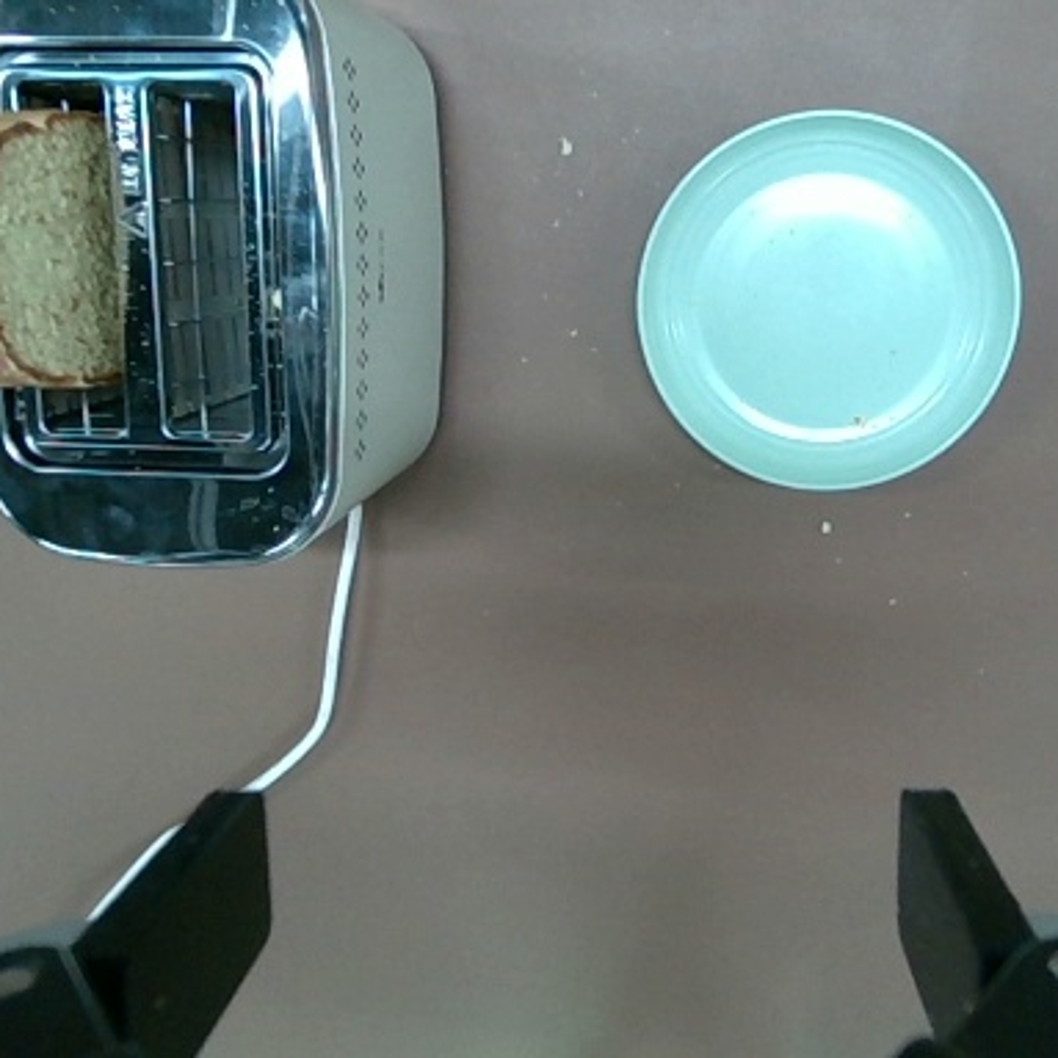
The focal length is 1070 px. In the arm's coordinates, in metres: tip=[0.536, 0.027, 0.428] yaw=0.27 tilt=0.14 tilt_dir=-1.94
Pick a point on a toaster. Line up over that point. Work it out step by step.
Toaster: pixel (269, 111)
Spot straight below the gripper: (700, 367)
Error right in the picture: about -0.155 m
Error up in the picture: about 0.127 m
Picture right, in the arm's axes = (cos(yaw), sin(yaw)) = (cos(0.27), sin(0.27)) = (0.964, 0.267)
Picture up, in the arm's axes = (-sin(yaw), cos(yaw)) = (-0.267, 0.964)
Move = error right * picture right + error up * picture up = -0.155 * (0.964, 0.267) + 0.127 * (-0.267, 0.964) = (-0.183, 0.081) m
New position = tip + move = (0.536, 0.027) + (-0.183, 0.081) = (0.353, 0.108) m
Distance to move = sqrt((-0.183)^2 + 0.081^2) = 0.200 m
Lined up already (within 0.02 m)? 0.200 >= 0.02, so no
